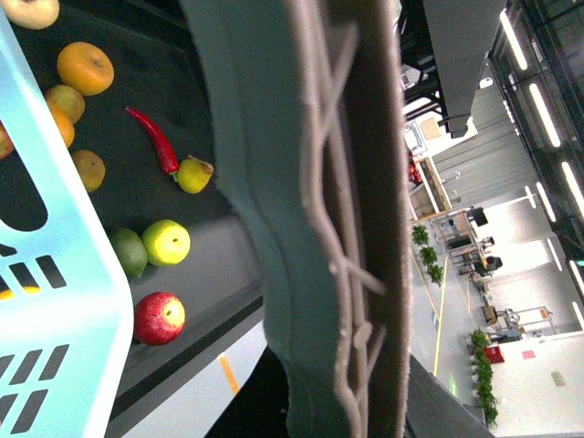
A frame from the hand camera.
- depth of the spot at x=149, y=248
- 585 mm
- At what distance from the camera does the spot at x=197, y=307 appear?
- 669 mm
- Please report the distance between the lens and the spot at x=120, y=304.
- 229 mm
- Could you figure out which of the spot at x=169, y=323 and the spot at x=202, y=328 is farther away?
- the spot at x=202, y=328
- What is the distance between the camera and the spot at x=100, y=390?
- 194 mm
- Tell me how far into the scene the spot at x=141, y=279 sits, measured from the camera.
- 590 mm
